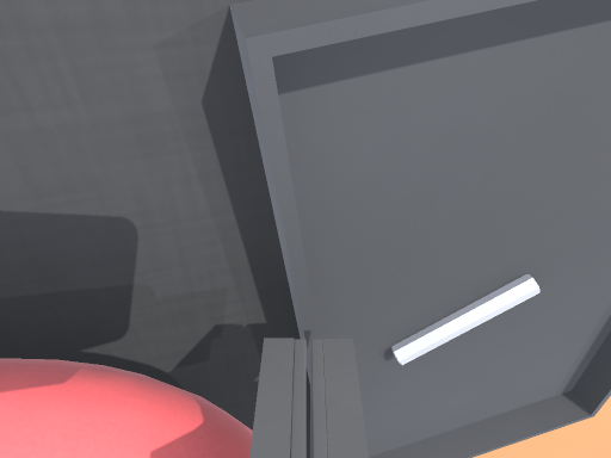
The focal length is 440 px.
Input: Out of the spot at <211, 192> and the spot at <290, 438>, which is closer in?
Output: The spot at <290, 438>
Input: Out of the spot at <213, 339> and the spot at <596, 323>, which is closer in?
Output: The spot at <213, 339>
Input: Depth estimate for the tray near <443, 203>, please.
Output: 0.106 m
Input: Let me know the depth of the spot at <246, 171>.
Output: 0.089 m
